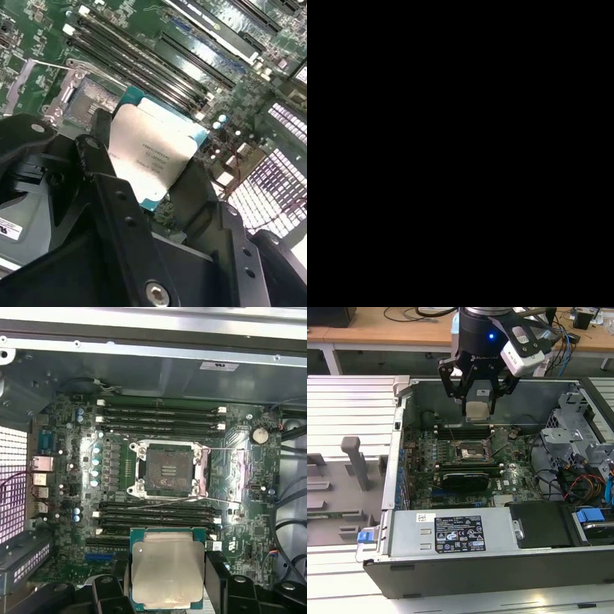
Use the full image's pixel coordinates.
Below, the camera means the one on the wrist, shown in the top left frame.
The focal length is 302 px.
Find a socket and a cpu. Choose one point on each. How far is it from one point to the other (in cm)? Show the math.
Socket: at (88, 98), depth ≈ 31.0 cm
Cpu: at (154, 154), depth ≈ 14.4 cm
Gap in the image plane ≈ 8.2 cm
Depth gap = 31.0 - 14.4 = 16.6 cm
Distance = √(gap in the image plane² + depth gap²) = √(8.2² + 16.6²) = 18.5 cm
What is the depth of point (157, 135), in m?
0.140
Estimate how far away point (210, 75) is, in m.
0.299
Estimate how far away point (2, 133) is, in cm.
9.4
